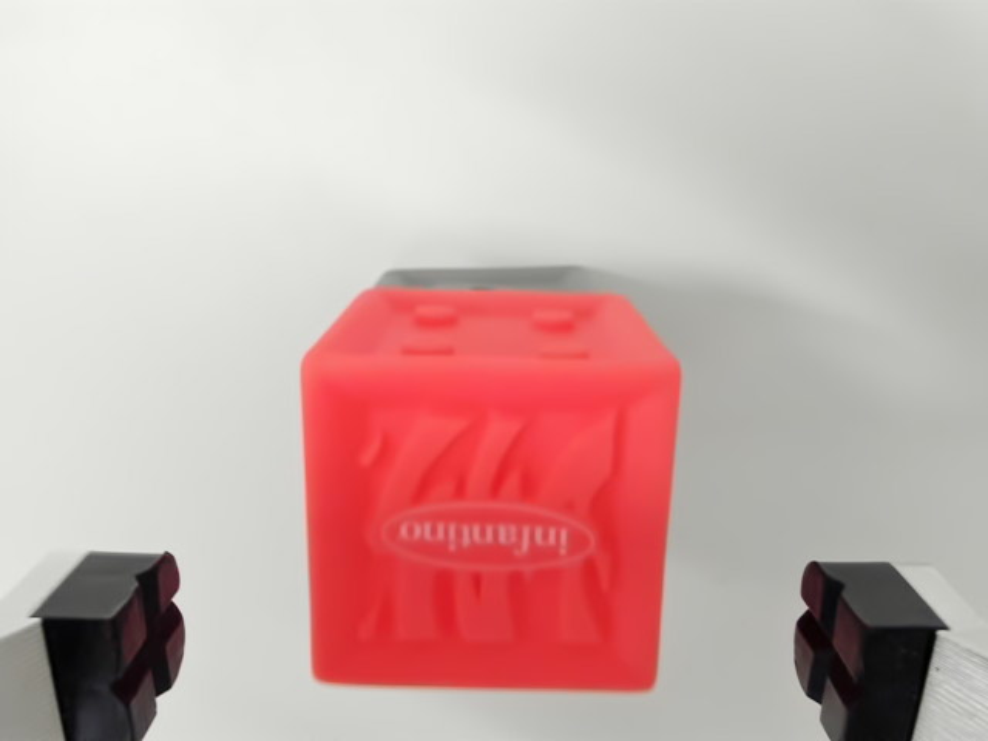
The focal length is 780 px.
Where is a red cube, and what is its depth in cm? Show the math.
Position in the image: (491, 428)
Edges: (307, 486), (668, 491)
Apparent size = √((668 − 307)² + (491 − 486)²) = 361 px
Real size ≈ 5.4 cm
Distance = focal length × real size ÷ apparent size = 780 × 5.4 ÷ 361 = 11.7 cm
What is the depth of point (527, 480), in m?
0.118
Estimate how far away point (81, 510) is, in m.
0.233
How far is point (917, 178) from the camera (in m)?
0.207
